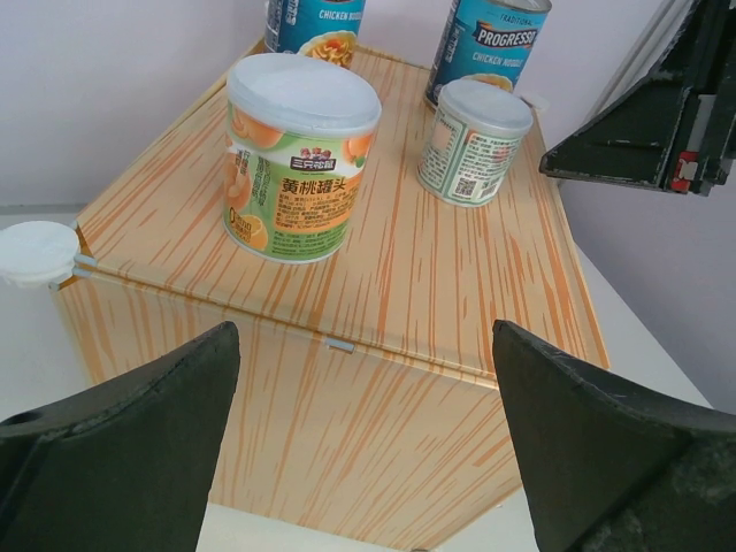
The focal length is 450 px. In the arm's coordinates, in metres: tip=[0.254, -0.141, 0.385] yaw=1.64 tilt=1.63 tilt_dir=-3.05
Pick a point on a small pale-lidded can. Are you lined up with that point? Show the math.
Small pale-lidded can: at (481, 125)
Where the gripper would land if it went straight down: (328, 414)
Gap right in the picture ≈ 0.079 m
Gap up in the picture ≈ 0.184 m
Picture right, in the arm's axes = (cos(yaw), sin(yaw)) = (cos(1.64), sin(1.64)) = (-0.069, 0.998)
Picture up, in the arm's axes = (-sin(yaw), cos(yaw)) = (-0.998, -0.069)
Move = gap right × picture right + gap up × picture up = 0.079 × (-0.069, 0.998) + 0.184 × (-0.998, -0.069) = (-0.189, 0.066) m
New position = tip + move = (0.254, -0.141) + (-0.189, 0.066) = (0.065, -0.075) m
Distance to move = √((-0.189)² + 0.066²) = 0.200 m
Lined up (within 0.02 m)? 0.200 ≥ 0.02, so no
